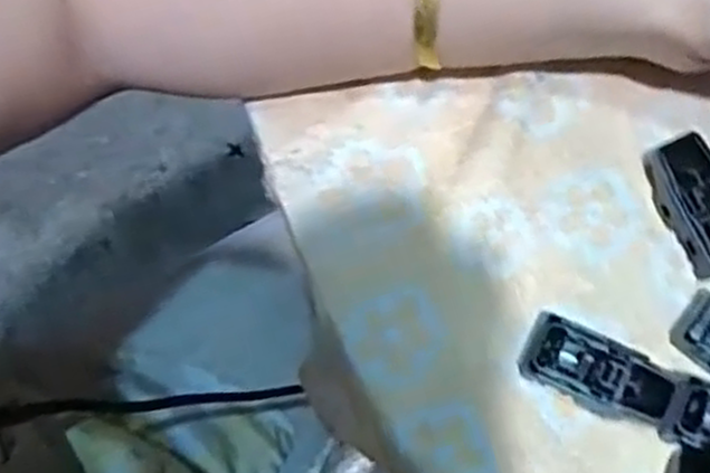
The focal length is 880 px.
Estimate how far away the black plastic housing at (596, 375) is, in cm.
29.5
